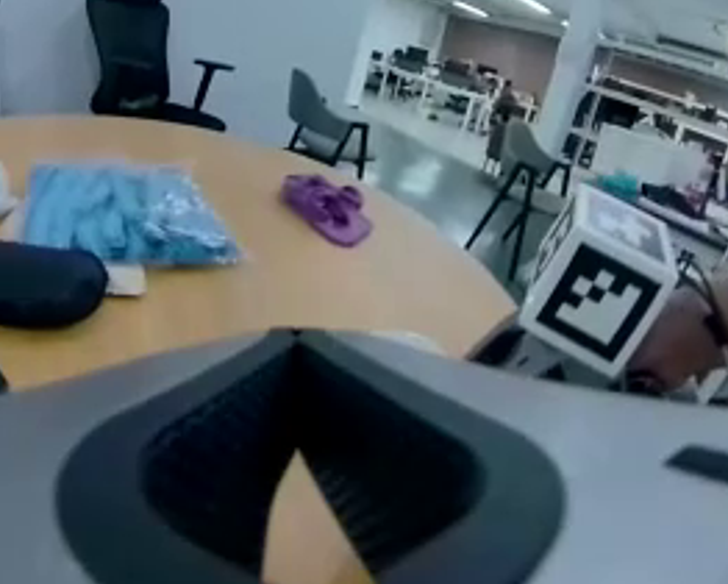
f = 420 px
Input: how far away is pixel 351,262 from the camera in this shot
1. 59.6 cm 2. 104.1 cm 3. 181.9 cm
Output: 1
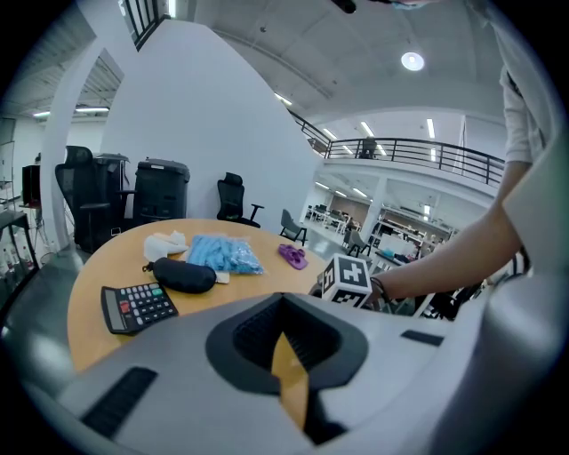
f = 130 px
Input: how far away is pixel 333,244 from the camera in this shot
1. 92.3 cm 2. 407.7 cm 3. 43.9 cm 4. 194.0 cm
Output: 2
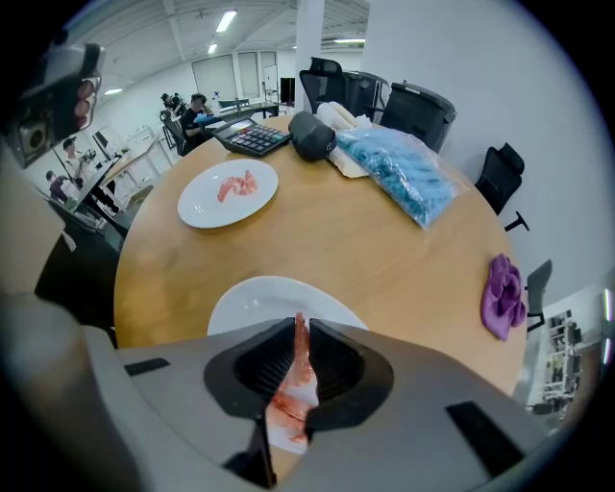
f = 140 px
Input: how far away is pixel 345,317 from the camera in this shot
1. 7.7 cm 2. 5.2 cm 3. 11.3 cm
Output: 3
